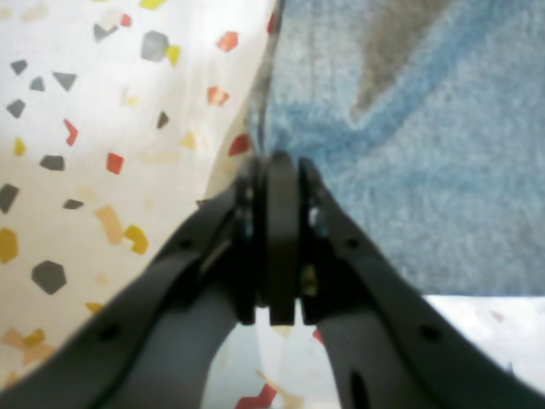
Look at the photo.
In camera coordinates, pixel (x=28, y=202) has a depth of 17.0 cm.
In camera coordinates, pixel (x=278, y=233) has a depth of 9.7 cm.
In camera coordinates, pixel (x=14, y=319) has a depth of 16.7 cm.
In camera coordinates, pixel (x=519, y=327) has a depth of 16.7 cm.
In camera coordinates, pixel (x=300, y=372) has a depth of 16.6 cm.
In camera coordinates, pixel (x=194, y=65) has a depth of 17.2 cm.
